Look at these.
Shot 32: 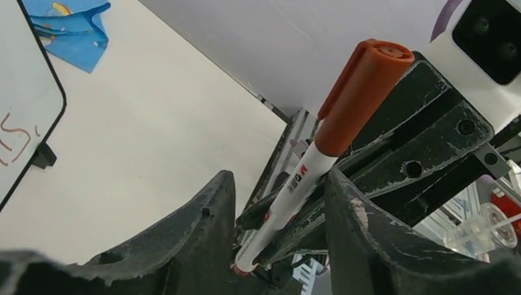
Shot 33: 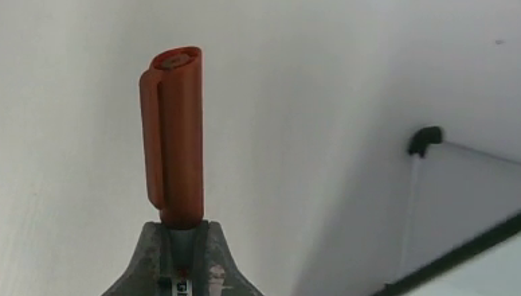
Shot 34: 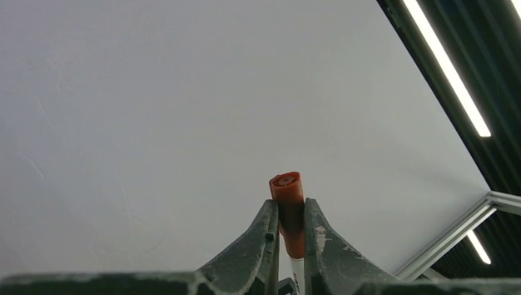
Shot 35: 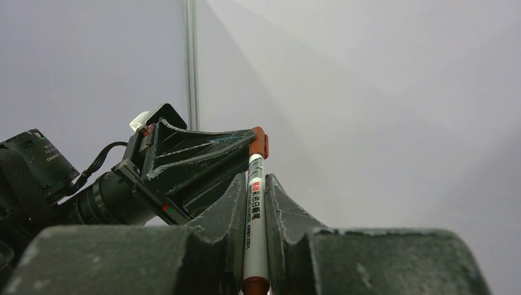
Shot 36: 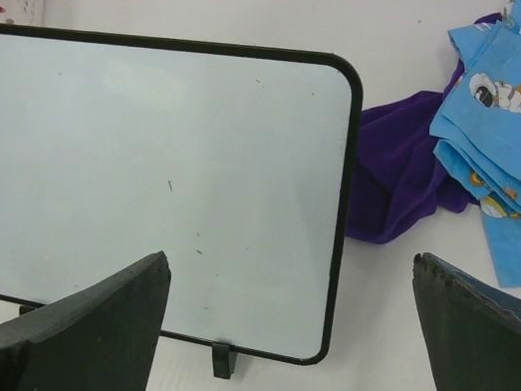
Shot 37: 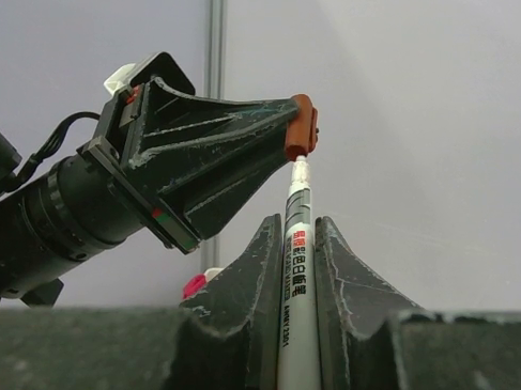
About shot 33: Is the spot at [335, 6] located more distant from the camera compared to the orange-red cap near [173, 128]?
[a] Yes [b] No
[a]
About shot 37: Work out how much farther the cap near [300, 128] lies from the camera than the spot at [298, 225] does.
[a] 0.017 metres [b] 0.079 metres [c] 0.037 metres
[b]
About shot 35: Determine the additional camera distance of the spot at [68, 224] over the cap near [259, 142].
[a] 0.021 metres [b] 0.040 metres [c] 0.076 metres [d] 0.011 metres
[b]
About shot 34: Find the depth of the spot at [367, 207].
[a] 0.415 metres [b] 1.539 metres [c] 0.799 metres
[c]
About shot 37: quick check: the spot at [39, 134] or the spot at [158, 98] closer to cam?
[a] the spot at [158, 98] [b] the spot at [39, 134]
[a]
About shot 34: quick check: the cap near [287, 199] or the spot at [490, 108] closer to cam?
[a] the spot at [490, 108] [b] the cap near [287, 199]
[b]
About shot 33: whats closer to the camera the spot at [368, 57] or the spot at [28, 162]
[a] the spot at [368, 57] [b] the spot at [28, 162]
[b]
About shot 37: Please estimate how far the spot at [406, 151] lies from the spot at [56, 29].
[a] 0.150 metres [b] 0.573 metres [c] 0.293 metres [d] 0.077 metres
[b]
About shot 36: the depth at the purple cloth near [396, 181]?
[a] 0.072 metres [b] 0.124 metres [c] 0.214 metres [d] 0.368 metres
[d]
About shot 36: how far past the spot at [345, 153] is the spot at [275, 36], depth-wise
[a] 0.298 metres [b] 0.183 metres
[a]
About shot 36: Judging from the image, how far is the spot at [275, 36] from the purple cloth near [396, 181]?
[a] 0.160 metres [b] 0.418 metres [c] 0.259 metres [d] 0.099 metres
[c]
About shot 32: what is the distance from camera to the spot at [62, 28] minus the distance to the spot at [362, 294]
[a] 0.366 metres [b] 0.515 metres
[b]
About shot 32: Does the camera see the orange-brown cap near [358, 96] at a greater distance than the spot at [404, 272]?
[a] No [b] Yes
[b]
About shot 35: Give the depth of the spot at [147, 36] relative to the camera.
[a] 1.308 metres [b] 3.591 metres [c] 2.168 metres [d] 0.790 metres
[d]
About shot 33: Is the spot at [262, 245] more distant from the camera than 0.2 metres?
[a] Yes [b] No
[a]
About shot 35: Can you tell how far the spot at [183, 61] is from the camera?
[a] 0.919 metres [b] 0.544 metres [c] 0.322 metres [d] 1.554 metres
[a]
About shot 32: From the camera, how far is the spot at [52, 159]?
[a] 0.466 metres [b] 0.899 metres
[a]
